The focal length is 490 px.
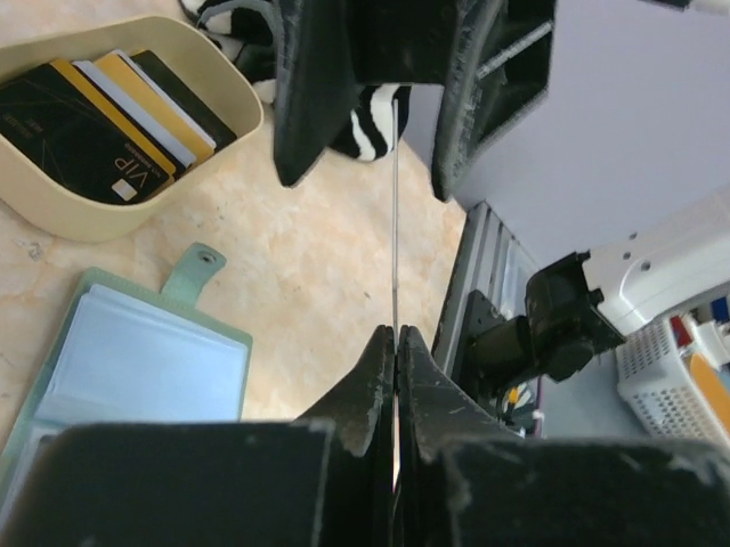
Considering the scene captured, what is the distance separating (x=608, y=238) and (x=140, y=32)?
65.2 centimetres

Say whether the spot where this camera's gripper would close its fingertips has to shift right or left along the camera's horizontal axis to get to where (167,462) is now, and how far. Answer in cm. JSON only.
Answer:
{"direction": "left", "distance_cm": 2.3}

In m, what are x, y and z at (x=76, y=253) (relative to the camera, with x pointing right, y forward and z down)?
(-0.154, 0.273, -0.011)

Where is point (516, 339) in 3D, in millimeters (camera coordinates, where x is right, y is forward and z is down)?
(141, 452, 61)

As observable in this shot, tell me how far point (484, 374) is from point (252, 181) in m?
0.278

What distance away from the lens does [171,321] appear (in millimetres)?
282

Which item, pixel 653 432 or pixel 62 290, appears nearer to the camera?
pixel 62 290

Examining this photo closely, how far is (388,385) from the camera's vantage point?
3.78 inches

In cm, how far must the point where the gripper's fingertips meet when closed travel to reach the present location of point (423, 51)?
10.9

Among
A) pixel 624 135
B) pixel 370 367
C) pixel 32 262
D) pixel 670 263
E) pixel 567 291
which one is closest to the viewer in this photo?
pixel 370 367

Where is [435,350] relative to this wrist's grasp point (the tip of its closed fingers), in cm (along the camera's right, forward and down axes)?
(6.0, 33.8, 5.7)

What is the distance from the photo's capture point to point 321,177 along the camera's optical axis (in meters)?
0.470

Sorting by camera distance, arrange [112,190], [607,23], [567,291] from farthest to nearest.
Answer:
[607,23] > [567,291] > [112,190]

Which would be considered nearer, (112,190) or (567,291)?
(112,190)

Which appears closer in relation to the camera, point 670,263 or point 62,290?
point 62,290

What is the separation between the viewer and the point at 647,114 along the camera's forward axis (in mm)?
608

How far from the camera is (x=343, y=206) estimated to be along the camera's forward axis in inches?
18.65

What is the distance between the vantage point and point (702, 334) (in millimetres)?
1242

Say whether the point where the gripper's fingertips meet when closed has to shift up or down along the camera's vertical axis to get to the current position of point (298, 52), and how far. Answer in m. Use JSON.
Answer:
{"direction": "up", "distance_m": 0.083}

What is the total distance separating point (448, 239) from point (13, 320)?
1.495 ft

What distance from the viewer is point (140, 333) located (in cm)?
26.6

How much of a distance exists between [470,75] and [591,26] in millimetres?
567

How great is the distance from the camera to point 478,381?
0.471m

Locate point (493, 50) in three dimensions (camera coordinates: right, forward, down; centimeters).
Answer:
(3.8, 14.4, -6.6)

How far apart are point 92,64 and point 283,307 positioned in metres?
0.194

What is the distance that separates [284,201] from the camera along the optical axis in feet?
1.361

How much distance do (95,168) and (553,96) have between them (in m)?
0.558
